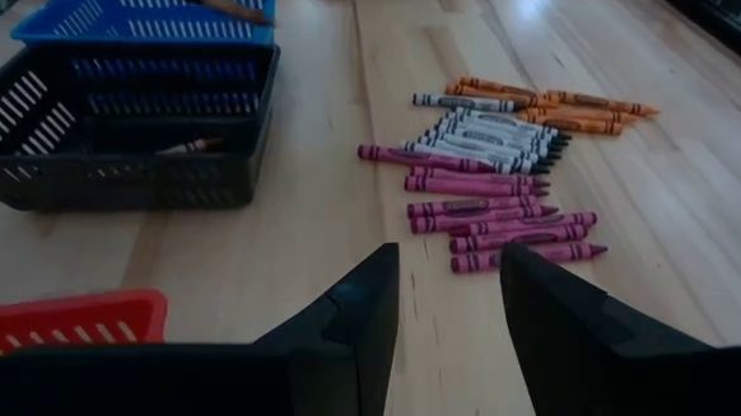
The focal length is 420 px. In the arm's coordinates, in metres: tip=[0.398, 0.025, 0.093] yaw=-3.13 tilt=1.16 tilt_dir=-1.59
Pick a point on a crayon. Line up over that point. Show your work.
Crayon: pixel (565, 232)
Going straight down, the gripper lands at: (419, 396)
Error right in the picture ~ 0.085 m
Error up in the picture ~ 0.088 m
Picture right, in the arm's axes = (cos(yaw), sin(yaw)) = (cos(-3.13), sin(-3.13)) = (-1.000, -0.012)
Picture up, in the arm's axes = (-sin(yaw), cos(yaw)) = (0.012, -1.000)
Move = error right * picture right + error up * picture up = 0.085 * (-1.000, -0.012) + 0.088 * (0.012, -1.000) = (-0.084, -0.089) m
New position = tip + move = (0.398, 0.025) + (-0.084, -0.089) = (0.314, -0.064) m
Length of the move = sqrt((-0.084)**2 + (-0.089)**2) = 0.122 m
Lined up before the move (within 0.02 m)? 0.122 >= 0.02, so no
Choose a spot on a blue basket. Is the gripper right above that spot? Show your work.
Blue basket: pixel (110, 8)
Going straight down, the gripper lands at: (419, 396)
Error right in the picture ~ -0.253 m
Error up in the picture ~ 0.275 m
Picture right, in the arm's axes = (cos(yaw), sin(yaw)) = (cos(-3.13), sin(-3.13)) = (-1.000, -0.012)
Picture up, in the arm's axes = (-sin(yaw), cos(yaw)) = (0.012, -1.000)
Move = error right * picture right + error up * picture up = -0.253 * (-1.000, -0.012) + 0.275 * (0.012, -1.000) = (0.256, -0.272) m
New position = tip + move = (0.398, 0.025) + (0.256, -0.272) = (0.654, -0.247) m
Length of the move = sqrt(0.256**2 + (-0.272)**2) = 0.374 m
Lined up (within 0.02 m)? 0.374 >= 0.02, so no
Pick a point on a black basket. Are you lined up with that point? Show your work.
Black basket: pixel (105, 103)
Going straight down, the gripper lands at: (419, 396)
Error right in the picture ~ -0.215 m
Error up in the picture ~ 0.177 m
Picture right, in the arm's axes = (cos(yaw), sin(yaw)) = (cos(-3.13), sin(-3.13)) = (-1.000, -0.012)
Picture up, in the arm's axes = (-sin(yaw), cos(yaw)) = (0.012, -1.000)
Move = error right * picture right + error up * picture up = -0.215 * (-1.000, -0.012) + 0.177 * (0.012, -1.000) = (0.217, -0.174) m
New position = tip + move = (0.398, 0.025) + (0.217, -0.174) = (0.615, -0.149) m
Length of the move = sqrt(0.217**2 + (-0.174)**2) = 0.278 m
Lined up (within 0.02 m)? 0.278 >= 0.02, so no
